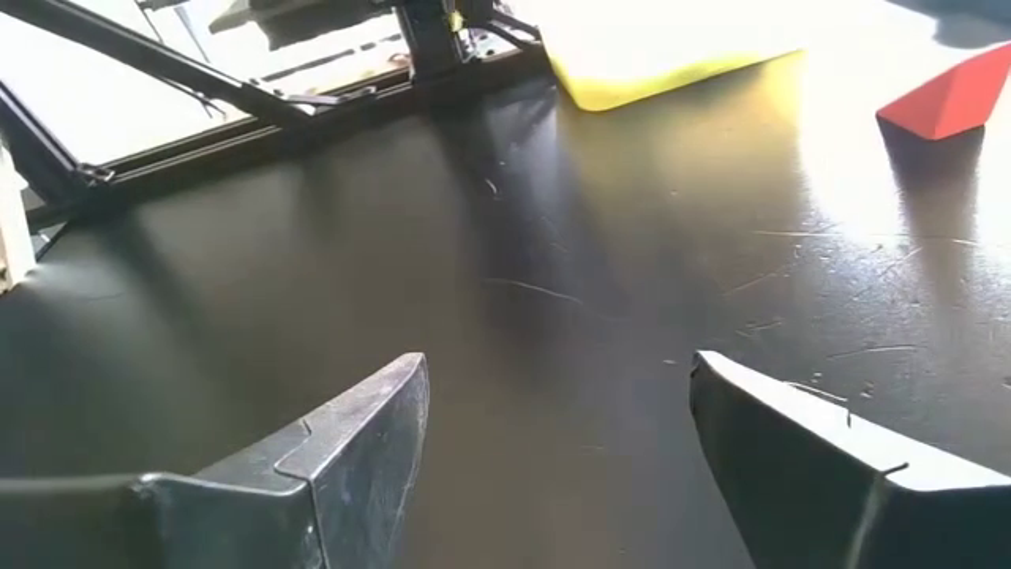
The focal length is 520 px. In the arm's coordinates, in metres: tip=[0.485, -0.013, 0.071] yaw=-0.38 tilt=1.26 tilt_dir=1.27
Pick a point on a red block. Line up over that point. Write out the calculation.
Red block: pixel (945, 108)
Spot straight below the gripper: (608, 532)
Error right in the picture ≈ 0.189 m
Error up in the picture ≈ 0.173 m
Picture right, in the arm's axes = (cos(yaw), sin(yaw)) = (cos(-0.38), sin(-0.38)) = (0.929, -0.371)
Picture up, in the arm's axes = (-sin(yaw), cos(yaw)) = (0.371, 0.929)
Move = error right · picture right + error up · picture up = 0.189 · (0.929, -0.371) + 0.173 · (0.371, 0.929) = (0.240, 0.091) m
Target = tip + move = (0.485, -0.013) + (0.240, 0.091) = (0.725, 0.078) m
Length of the move = √(0.240² + 0.091²) = 0.257 m
Already lined up (within 0.02 m)? 0.257 ≥ 0.02, so no
